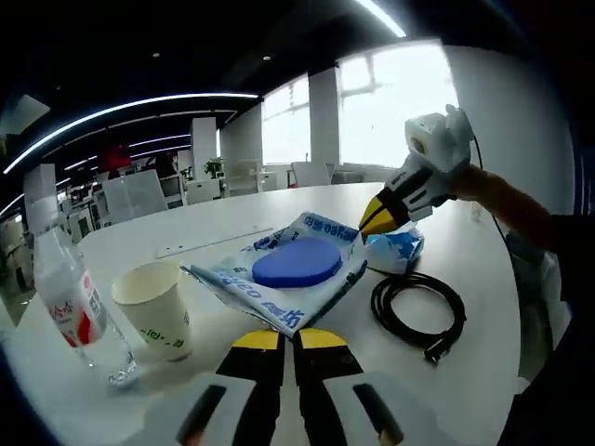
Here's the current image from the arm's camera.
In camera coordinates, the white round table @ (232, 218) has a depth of 60.2 cm.
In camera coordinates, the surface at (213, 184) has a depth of 271.9 cm.
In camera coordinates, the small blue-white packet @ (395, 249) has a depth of 27.0 cm.
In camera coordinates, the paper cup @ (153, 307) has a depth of 11.6 cm.
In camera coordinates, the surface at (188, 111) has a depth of 392.2 cm.
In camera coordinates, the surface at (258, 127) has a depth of 434.5 cm.
